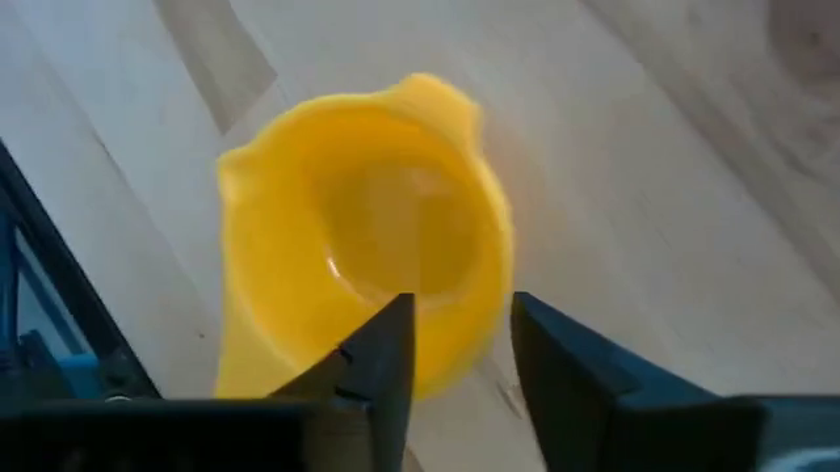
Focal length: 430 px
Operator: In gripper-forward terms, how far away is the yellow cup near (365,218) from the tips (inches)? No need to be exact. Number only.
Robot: 1
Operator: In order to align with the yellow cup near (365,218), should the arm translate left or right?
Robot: left
